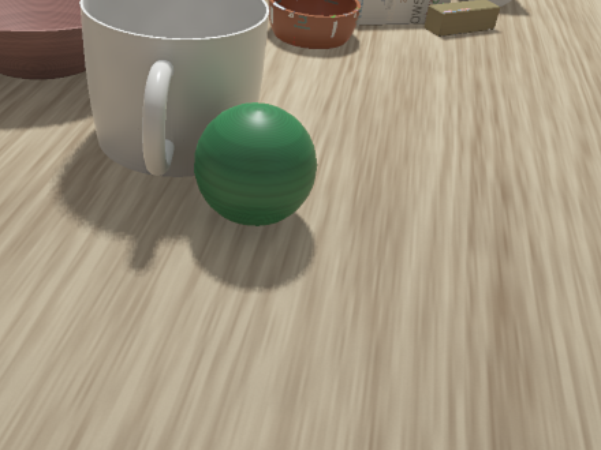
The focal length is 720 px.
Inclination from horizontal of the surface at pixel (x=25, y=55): 50°
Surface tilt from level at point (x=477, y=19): 90°
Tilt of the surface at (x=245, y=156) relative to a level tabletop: 52°
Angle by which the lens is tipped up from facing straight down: 54°
